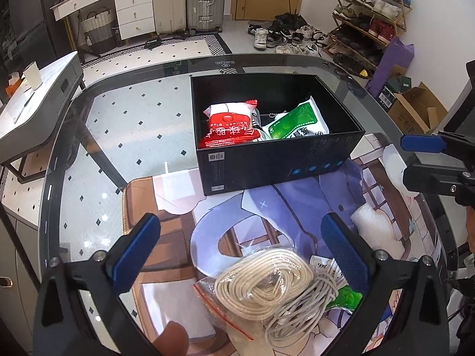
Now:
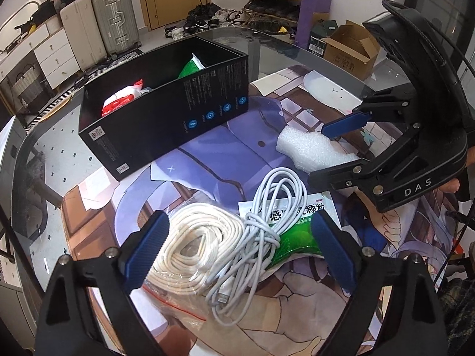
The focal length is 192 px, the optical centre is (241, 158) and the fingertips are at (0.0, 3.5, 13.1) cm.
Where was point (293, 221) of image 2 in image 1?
[345, 283]
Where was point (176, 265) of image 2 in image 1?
[253, 296]
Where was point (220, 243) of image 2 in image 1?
[292, 287]
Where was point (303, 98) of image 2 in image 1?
[379, 172]
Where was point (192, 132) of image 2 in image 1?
[291, 177]
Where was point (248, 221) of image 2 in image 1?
[324, 278]
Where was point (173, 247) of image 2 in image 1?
[256, 282]
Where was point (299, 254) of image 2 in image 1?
[338, 307]
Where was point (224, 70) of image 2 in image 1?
[345, 139]
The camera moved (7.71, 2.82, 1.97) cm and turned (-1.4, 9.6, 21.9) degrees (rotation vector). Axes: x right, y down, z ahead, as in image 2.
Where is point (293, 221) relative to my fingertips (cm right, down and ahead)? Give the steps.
Match in image 1: (345, 283)
Lens distortion: too large to triangulate
Depth ≈ 14.0 cm
Right of the camera ≈ 4.1 cm
Down from the camera ≈ 4.9 cm
From the fingertips = (right, down, depth) − fingertips = (4.1, 4.9, 14.0) − (0.0, 3.5, 13.1) = (4.1, 1.4, 0.9) cm
Would the fingertips close on that exact spot? maybe
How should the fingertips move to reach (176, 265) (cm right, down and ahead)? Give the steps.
Match in image 1: (253, 296)
Lens distortion: too large to triangulate
Depth ≈ 11.6 cm
Right of the camera ≈ -4.6 cm
Down from the camera ≈ 7.6 cm
From the fingertips = (right, down, depth) − fingertips = (-4.6, 7.6, 11.6) − (0.0, 3.5, 13.1) = (-4.6, 4.1, -1.5) cm
Would the fingertips close on that exact spot? no
